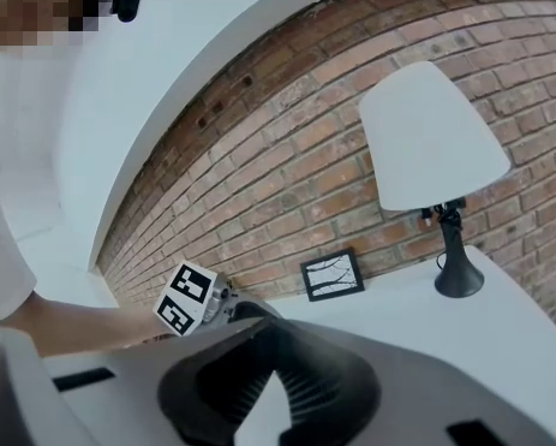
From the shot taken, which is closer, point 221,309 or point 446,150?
point 446,150

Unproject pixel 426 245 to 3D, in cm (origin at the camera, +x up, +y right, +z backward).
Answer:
(-5.1, 35.5, -35.7)

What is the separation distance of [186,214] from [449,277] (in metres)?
0.779

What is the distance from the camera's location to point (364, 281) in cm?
42.9

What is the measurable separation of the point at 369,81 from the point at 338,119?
0.378 feet

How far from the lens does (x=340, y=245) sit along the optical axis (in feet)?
1.467

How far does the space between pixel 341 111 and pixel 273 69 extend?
0.212 metres

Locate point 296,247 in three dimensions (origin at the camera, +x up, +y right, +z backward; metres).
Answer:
(-0.067, 0.050, -0.500)

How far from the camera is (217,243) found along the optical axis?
2.034 ft

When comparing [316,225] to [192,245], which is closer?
[316,225]

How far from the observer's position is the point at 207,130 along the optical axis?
0.516m

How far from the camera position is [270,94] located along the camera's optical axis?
414mm

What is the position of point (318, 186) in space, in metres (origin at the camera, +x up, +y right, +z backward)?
(0.089, 0.099, -0.433)

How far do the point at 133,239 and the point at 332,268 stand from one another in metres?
1.089

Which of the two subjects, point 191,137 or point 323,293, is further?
point 191,137

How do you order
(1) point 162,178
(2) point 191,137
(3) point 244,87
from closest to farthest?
(3) point 244,87
(2) point 191,137
(1) point 162,178

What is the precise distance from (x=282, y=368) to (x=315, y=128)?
446mm

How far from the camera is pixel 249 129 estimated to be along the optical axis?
46.4cm

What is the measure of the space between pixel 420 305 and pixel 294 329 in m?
0.311

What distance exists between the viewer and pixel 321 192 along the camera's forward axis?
0.434 m

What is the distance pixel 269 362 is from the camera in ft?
0.316

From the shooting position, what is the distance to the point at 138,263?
97.0 centimetres

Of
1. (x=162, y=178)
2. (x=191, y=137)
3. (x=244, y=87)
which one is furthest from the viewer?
(x=162, y=178)
